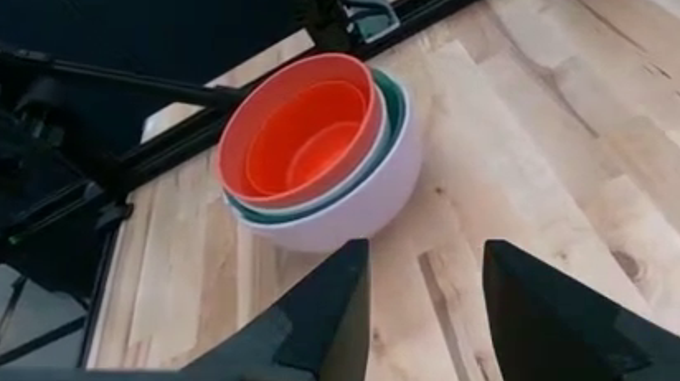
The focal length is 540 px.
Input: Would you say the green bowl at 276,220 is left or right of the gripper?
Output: left
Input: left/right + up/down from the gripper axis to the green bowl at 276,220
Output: left: 87 mm, down: 127 mm
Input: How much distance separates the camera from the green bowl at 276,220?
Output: 412 mm
